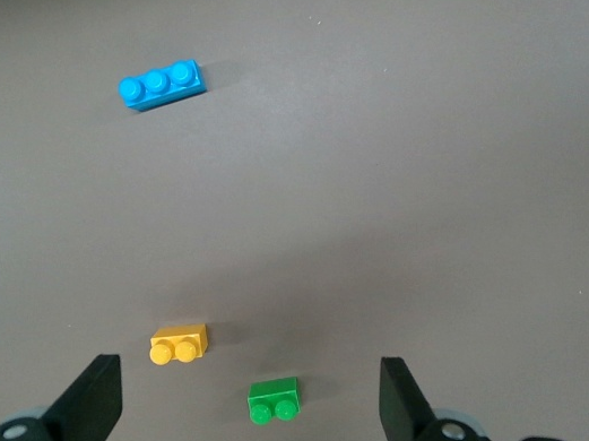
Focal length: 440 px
Taken left-right from the claw, the blue three-stud brick at (178, 81) is located 112 mm to the left.
The forward offset of the small orange-yellow plastic block from the gripper's fingertips along the gripper's pointing direction is 355 mm.
Judging by the wrist camera, the tool tip reaches alignment with the blue three-stud brick at (178, 81) by moving up.
Measured from the fingertips, the green two-stud brick at (273, 398) is 425 mm away.
